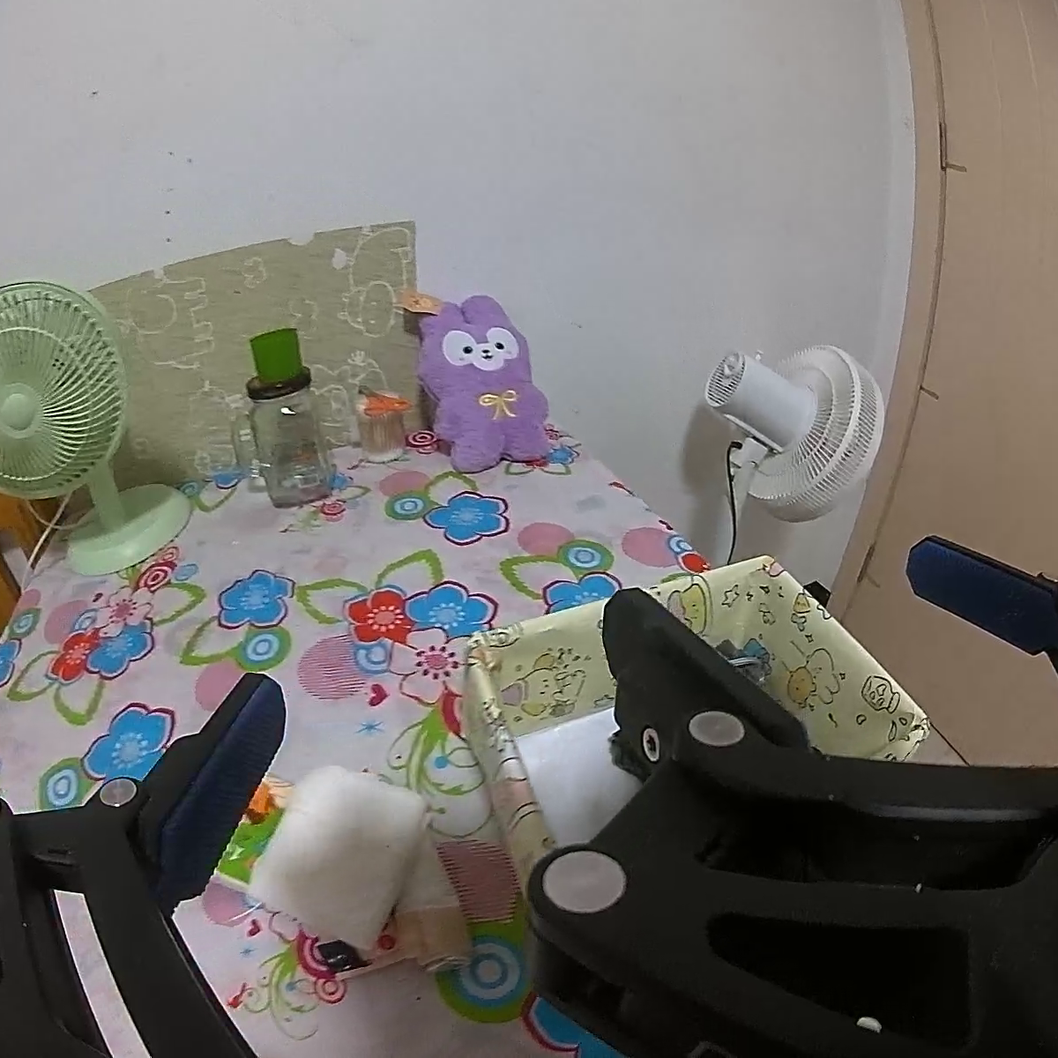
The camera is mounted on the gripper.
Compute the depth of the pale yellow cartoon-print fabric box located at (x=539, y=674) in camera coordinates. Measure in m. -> 0.280 m.
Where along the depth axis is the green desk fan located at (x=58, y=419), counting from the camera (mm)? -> 356 mm.
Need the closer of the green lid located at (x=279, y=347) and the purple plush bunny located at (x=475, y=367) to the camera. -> The green lid.
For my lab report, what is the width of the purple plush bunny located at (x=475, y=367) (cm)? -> 11.8 cm.
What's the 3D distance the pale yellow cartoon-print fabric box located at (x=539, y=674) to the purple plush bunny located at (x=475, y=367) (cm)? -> 41.1 cm.
